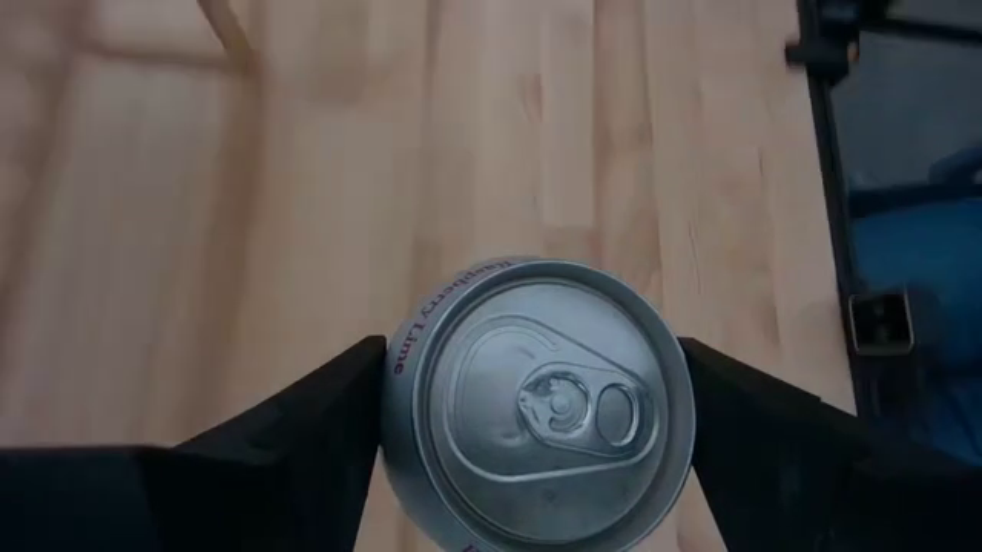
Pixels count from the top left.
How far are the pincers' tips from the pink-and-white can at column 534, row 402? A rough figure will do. About 0.02 meters straight-line.
